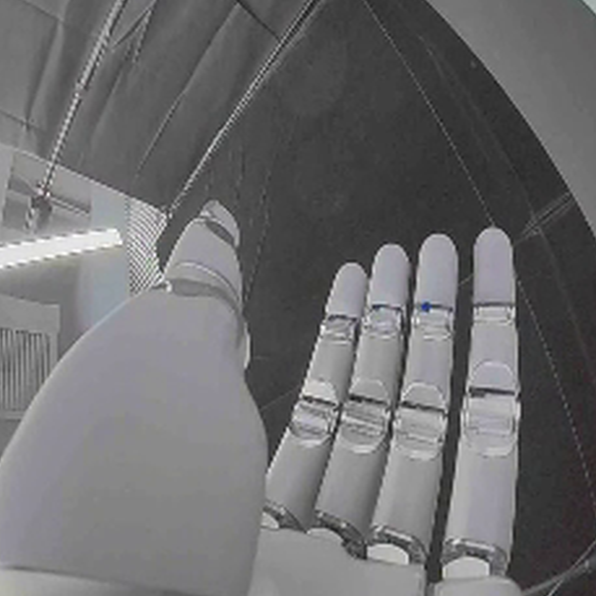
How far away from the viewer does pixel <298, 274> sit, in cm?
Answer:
99.3 centimetres
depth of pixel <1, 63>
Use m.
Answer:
0.774 metres
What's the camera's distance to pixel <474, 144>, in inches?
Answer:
30.3 inches
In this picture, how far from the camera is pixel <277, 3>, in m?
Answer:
1.063 metres
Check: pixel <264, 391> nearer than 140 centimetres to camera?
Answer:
Yes
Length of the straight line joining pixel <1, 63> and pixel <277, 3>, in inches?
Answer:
36.9 inches
